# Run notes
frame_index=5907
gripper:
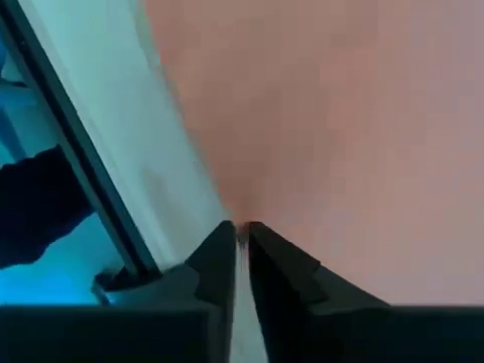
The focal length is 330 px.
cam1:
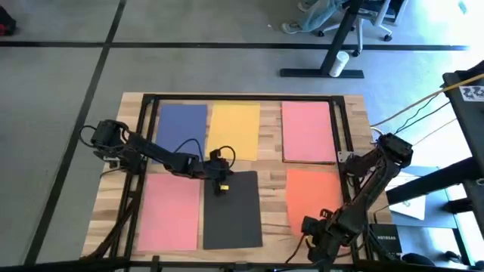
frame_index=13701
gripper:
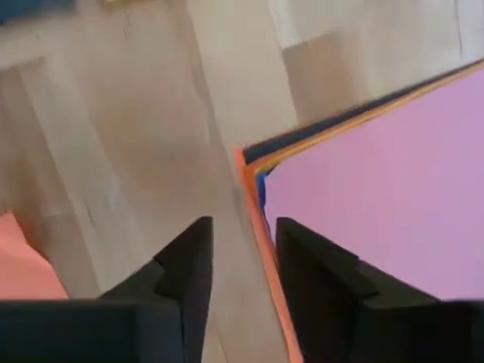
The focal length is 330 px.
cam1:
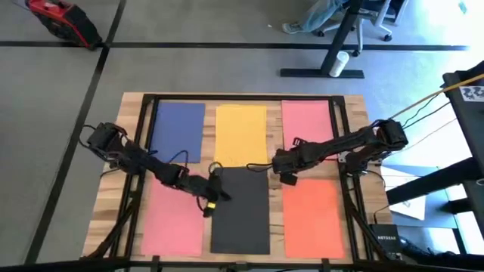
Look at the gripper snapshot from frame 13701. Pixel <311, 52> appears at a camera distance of 16 cm.
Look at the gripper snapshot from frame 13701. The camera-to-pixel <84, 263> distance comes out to 14 cm.
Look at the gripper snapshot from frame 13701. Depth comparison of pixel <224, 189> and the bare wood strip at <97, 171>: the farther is pixel <224, 189>.
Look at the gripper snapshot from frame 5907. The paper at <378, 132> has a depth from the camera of 15 cm.
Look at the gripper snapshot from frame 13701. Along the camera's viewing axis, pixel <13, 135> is 12 cm out.
